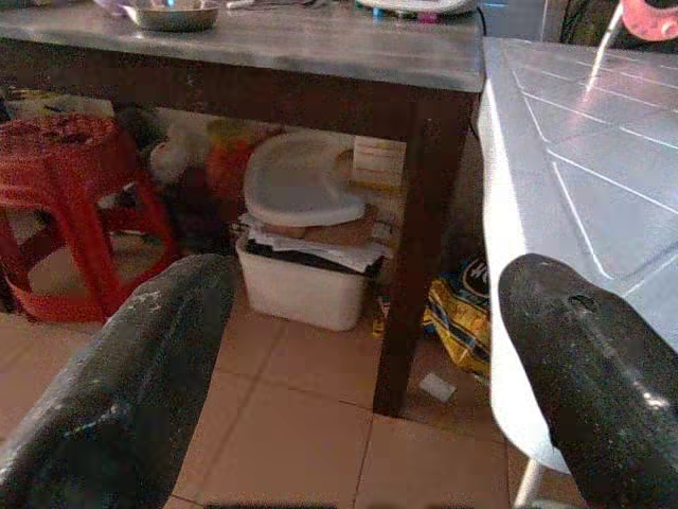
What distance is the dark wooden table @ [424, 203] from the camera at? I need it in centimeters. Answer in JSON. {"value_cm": 56.9}
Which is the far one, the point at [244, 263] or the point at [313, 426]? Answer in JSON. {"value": "point at [244, 263]"}
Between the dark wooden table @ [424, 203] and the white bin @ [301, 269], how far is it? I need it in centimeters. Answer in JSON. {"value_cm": 44.7}
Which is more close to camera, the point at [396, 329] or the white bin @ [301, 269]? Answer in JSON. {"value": "point at [396, 329]"}
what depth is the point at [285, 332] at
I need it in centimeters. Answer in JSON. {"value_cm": 106.3}
